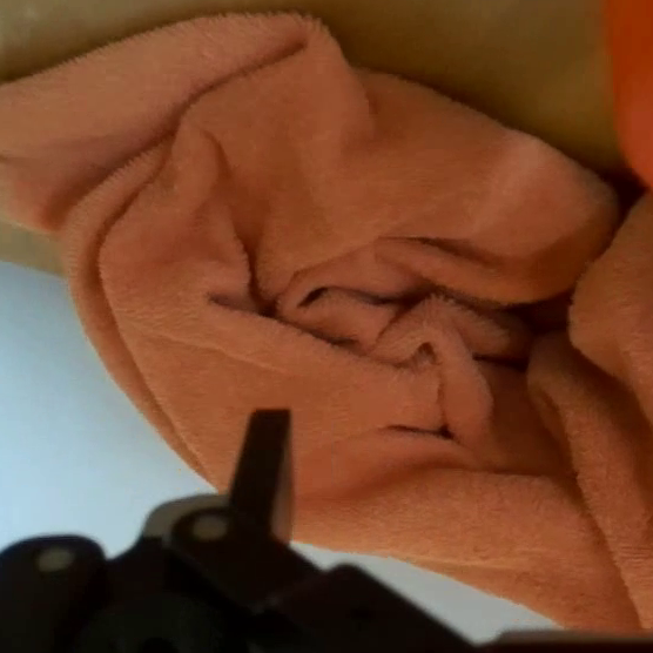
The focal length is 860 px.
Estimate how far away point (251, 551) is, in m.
0.109
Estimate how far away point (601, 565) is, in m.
0.299
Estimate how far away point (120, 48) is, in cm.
26.6
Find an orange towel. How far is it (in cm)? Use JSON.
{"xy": [336, 244], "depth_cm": 27.2}
